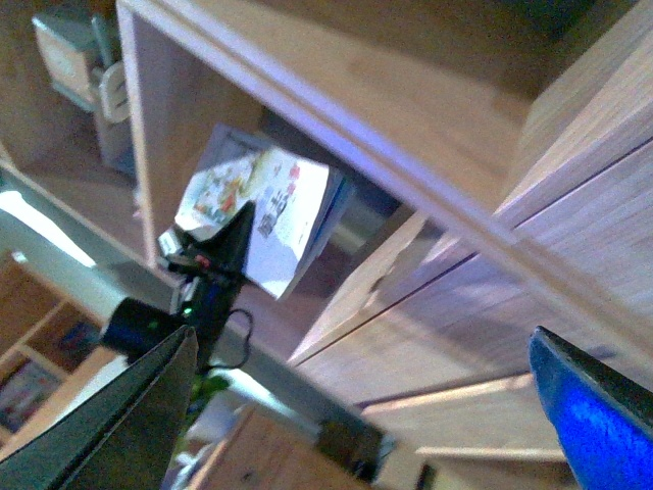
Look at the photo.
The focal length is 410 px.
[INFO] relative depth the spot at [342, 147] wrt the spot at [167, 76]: -10 centimetres
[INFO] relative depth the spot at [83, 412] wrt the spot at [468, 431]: -56 centimetres
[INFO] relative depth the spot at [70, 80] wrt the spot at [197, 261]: 10 centimetres
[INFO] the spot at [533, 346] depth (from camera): 10 centimetres
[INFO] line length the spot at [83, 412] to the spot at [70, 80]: 59 centimetres
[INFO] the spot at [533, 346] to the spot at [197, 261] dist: 37 centimetres
